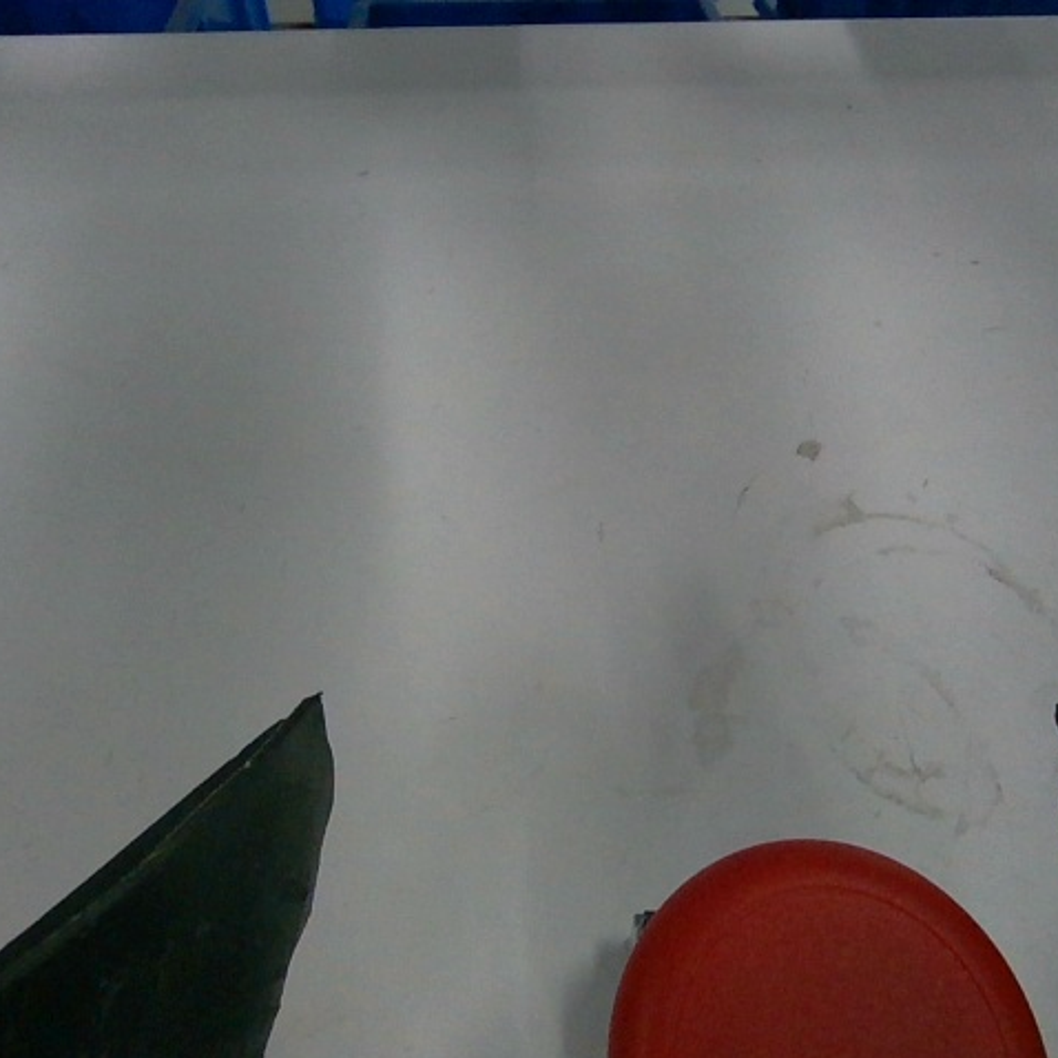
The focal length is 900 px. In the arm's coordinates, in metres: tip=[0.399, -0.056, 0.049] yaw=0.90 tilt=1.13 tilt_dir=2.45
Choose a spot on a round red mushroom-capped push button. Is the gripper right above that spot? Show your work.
Round red mushroom-capped push button: pixel (831, 966)
Going straight down, the gripper lands at: (649, 888)
Error right in the image: about 0.010 m
Error up in the image: about -0.023 m
Image right, in the arm's axes = (cos(yaw), sin(yaw)) = (cos(0.90), sin(0.90)) = (0.622, 0.783)
Image up, in the arm's axes = (-sin(yaw), cos(yaw)) = (-0.783, 0.622)
Move = error right * image right + error up * image up = 0.010 * (0.622, 0.783) + (-0.023) * (-0.783, 0.622) = (0.024, -0.006) m
Target = tip + move = (0.399, -0.056) + (0.024, -0.006) = (0.423, -0.062) m
Length of the move = sqrt(0.024^2 + (-0.006)^2) = 0.025 m
Lined up (within 0.02 m)? 0.025 >= 0.02, so no
